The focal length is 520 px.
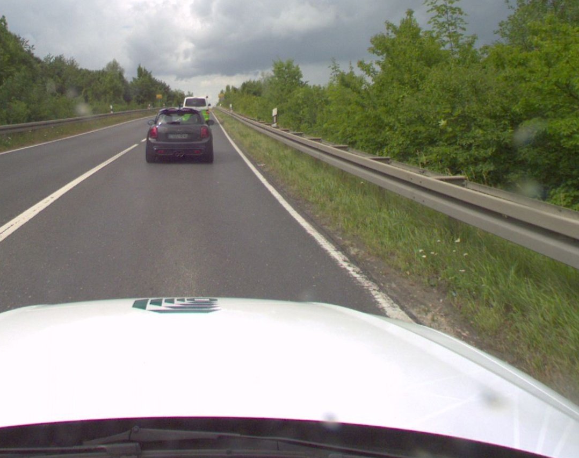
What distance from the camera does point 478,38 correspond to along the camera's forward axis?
1205 cm

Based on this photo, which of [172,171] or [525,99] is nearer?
[525,99]

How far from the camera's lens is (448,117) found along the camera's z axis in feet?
29.5

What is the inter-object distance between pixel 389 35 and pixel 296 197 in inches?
206

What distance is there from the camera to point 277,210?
7.73 metres

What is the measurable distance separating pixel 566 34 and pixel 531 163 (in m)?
1.79

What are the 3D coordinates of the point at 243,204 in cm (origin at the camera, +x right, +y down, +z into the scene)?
(-73, -36, 816)

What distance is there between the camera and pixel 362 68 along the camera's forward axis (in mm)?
12425

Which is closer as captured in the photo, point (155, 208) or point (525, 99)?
point (155, 208)

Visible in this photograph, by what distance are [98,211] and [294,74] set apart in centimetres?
2771

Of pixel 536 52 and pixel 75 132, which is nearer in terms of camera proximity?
pixel 536 52

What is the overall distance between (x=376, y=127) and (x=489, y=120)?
3.78 meters

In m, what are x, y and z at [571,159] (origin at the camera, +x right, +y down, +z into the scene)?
(3.37, -0.93, 7.40)

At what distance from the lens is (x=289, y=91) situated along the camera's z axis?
1184 inches

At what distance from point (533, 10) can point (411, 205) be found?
25.7 ft

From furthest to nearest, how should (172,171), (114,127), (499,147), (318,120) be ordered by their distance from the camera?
(114,127) → (318,120) → (172,171) → (499,147)

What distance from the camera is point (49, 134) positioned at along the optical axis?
2150 centimetres

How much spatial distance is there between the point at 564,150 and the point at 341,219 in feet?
9.70

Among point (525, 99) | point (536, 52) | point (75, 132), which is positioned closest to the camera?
point (536, 52)

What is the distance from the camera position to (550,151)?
8.33 meters

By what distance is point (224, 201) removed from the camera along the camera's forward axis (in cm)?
827

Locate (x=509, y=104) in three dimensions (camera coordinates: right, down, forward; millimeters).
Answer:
(3239, -1912, 8654)

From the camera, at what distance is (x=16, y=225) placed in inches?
239
